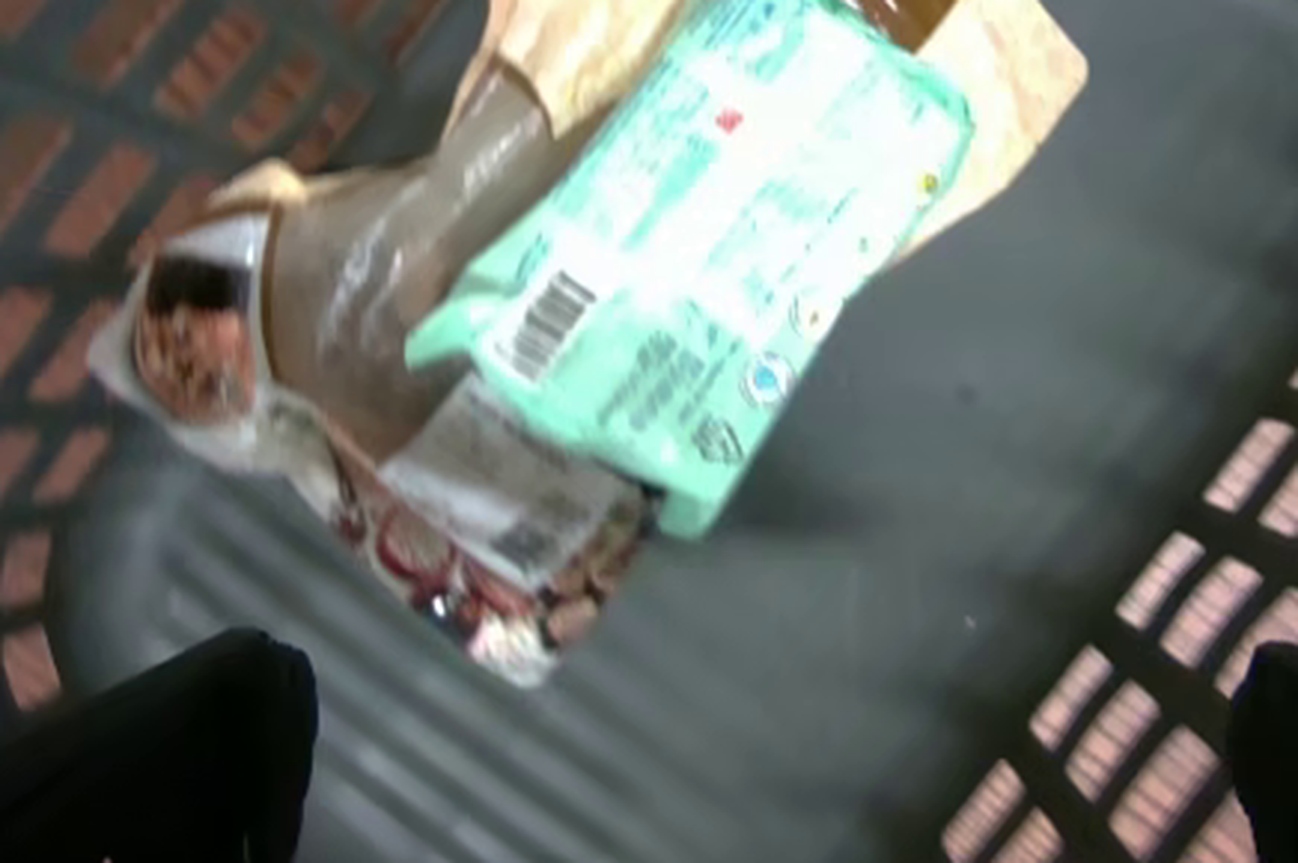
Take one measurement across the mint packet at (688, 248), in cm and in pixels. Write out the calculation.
True span ≈ 11.5 cm
Edges: (554, 438), (856, 13)
Span in pixels = √((856 − 554)² + (438 − 13)²) = 521 px
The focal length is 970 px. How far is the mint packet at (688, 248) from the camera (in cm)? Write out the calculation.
Depth = focal length × true span / span in pixels = 970 × 11.5 / 521 = 21.4 cm
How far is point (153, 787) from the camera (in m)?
0.075
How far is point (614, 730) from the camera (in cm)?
26.4
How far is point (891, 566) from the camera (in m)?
0.263
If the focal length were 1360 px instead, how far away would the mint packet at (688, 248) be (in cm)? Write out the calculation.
Depth = focal length × true span / span in pixels = 1360 × 11.5 / 521 = 30.0 cm
